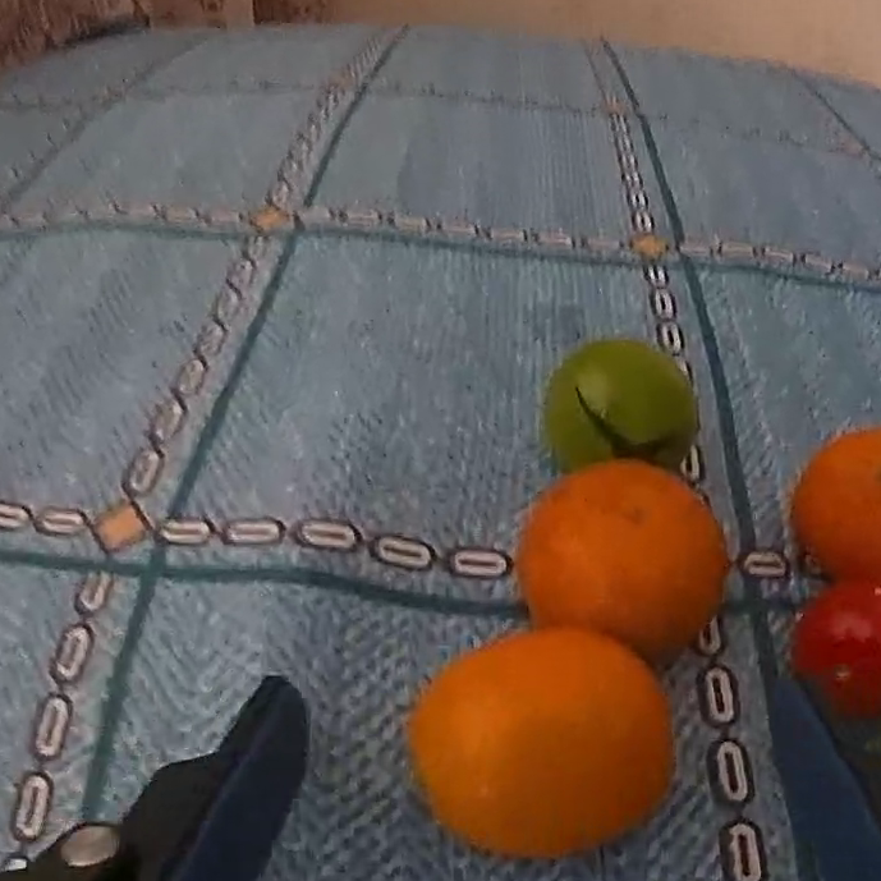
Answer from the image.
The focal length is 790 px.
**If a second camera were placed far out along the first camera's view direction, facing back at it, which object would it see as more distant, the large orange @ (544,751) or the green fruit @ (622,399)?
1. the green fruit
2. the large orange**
2

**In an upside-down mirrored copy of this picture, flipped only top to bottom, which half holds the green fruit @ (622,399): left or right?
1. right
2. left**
1

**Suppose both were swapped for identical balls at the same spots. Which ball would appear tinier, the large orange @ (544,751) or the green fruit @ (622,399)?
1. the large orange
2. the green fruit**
2

